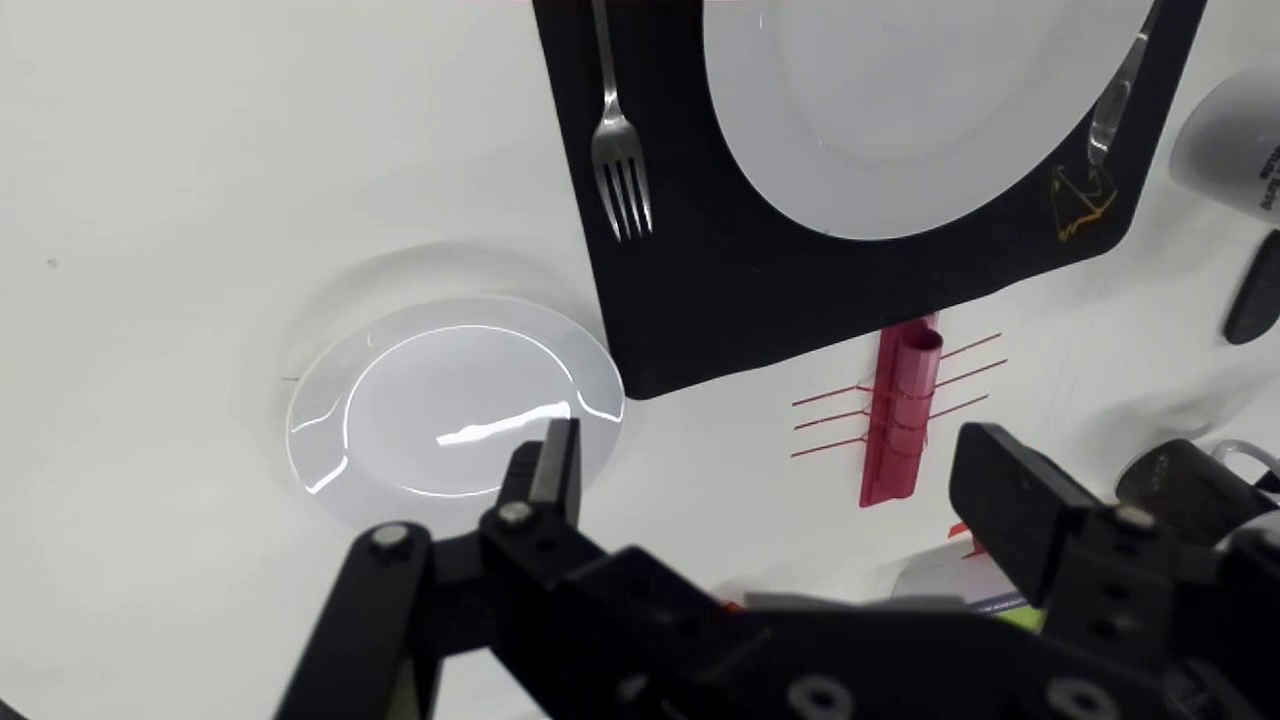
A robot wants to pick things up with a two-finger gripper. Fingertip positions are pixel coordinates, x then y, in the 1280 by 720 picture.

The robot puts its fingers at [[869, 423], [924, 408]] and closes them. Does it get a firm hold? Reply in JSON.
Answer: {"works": true}

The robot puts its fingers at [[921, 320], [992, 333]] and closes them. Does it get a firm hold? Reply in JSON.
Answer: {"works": false, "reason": "slips"}

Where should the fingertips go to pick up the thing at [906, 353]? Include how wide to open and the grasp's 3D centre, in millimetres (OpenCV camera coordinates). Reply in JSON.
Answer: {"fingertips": [[858, 429], [934, 406]], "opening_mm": 63, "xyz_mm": [200, 44, 512]}

